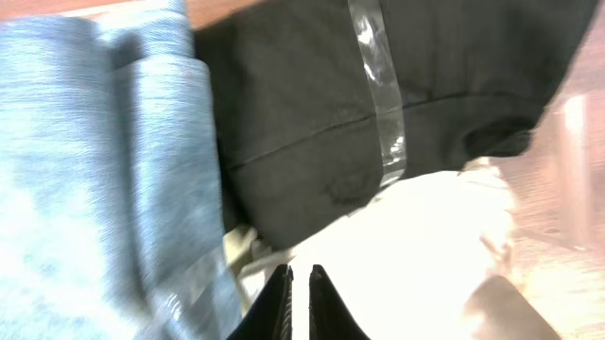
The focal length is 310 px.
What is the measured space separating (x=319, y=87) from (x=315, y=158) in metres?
0.03

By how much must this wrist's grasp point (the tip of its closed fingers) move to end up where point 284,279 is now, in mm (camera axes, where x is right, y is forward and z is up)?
(-4, -15, 5)

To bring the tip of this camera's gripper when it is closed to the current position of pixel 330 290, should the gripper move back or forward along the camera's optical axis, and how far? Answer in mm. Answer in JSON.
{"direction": "back", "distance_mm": 21}

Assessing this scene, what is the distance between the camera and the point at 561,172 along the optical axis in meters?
0.27

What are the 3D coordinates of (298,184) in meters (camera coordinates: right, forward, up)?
(-0.003, 0.151, -0.007)

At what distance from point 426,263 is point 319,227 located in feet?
0.24

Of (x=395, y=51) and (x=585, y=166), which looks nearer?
(x=395, y=51)

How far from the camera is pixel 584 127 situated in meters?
0.27

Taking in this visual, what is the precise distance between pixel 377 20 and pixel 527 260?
270 millimetres

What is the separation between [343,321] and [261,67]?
114mm

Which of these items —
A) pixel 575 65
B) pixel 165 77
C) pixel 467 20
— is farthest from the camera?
pixel 575 65

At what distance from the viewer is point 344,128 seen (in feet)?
0.48

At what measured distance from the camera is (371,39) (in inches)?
5.36

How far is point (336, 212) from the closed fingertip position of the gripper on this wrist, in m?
0.07

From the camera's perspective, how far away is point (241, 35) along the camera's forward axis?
0.14 metres

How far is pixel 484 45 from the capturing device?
0.13 metres

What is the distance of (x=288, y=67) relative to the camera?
0.462 ft

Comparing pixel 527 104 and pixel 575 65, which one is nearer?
pixel 527 104

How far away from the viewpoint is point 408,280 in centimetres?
18.6

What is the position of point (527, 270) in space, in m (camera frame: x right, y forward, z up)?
(0.207, 0.280, -0.092)

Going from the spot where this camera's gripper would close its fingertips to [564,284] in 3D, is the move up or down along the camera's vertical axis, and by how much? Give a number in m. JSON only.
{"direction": "down", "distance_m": 0.073}

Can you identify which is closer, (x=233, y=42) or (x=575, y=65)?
(x=233, y=42)

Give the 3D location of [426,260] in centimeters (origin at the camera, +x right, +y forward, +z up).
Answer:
(7.5, 18.6, -5.4)

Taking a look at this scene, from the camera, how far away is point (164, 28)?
0.11 meters

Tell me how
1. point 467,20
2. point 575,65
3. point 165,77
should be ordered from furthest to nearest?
point 575,65 > point 467,20 > point 165,77

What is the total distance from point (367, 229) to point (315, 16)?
0.387 feet
